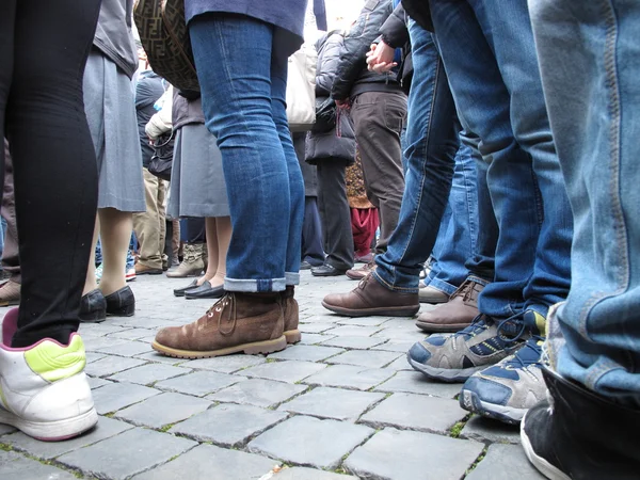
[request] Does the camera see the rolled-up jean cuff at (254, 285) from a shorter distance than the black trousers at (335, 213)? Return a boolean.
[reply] true
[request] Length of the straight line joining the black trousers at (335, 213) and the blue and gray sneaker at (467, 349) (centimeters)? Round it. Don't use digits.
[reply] two hundred twenty-six centimetres
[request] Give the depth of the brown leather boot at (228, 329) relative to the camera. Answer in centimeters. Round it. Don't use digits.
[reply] one hundred eighty-five centimetres
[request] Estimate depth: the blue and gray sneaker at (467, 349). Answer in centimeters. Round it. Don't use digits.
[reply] one hundred sixty-one centimetres
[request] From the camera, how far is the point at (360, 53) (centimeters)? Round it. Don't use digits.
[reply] three hundred six centimetres
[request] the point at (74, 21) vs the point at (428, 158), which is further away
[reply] the point at (428, 158)
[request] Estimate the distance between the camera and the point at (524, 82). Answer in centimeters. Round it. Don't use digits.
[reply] one hundred fifty-six centimetres
